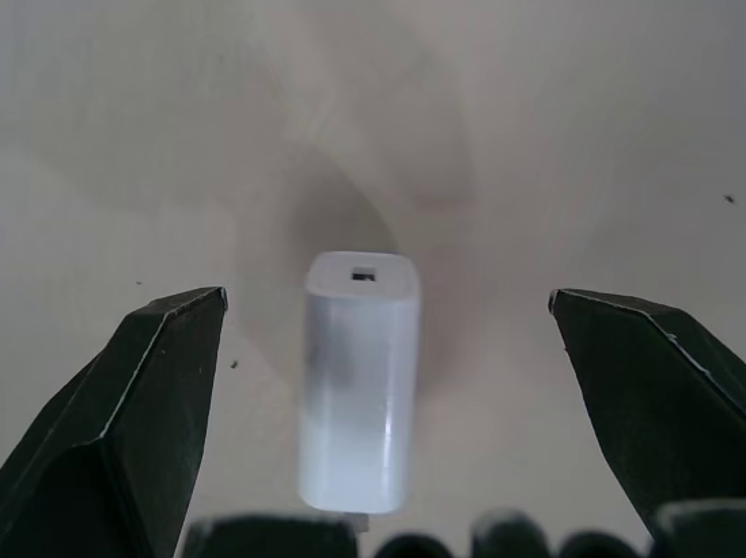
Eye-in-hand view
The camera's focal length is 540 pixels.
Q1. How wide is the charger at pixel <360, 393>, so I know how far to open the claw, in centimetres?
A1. 2.2 cm.

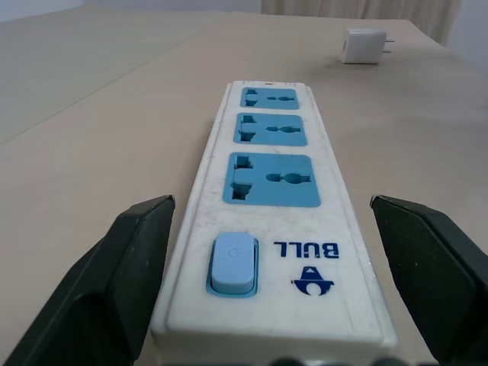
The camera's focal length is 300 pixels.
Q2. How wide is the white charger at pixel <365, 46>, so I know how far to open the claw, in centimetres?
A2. 4.7 cm.

